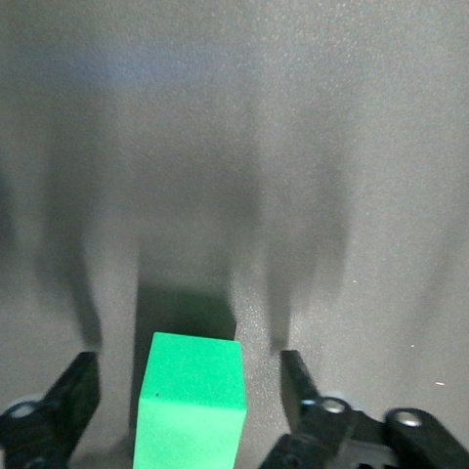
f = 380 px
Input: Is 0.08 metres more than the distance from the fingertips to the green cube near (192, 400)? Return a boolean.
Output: True
